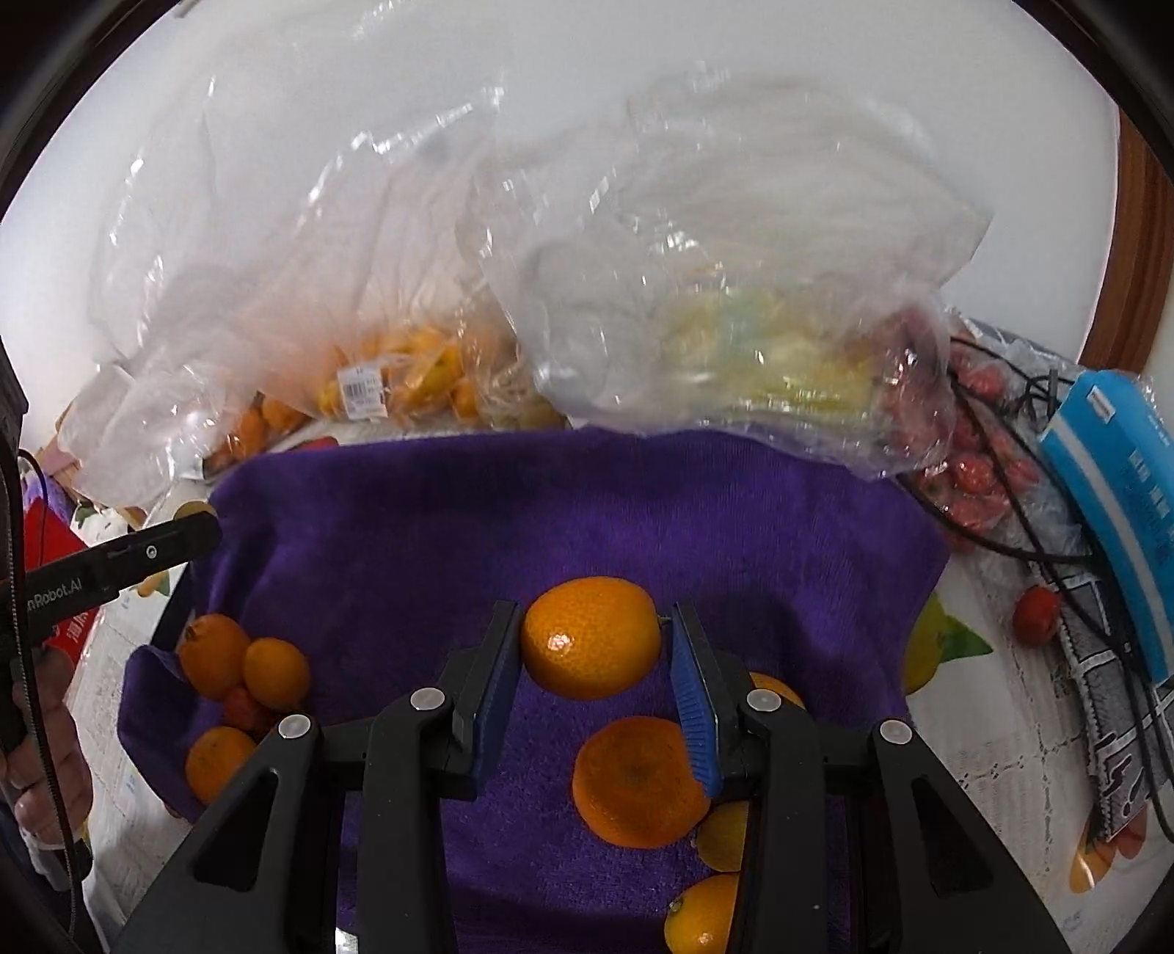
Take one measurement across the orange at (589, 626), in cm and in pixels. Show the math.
Real size ≈ 3.1 cm
Edges: (581, 578), (601, 699)
Size in pixels = √((601 − 581)² + (699 − 578)²) = 123 px
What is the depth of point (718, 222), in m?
0.118
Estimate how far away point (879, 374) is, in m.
0.133
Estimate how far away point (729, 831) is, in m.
0.095
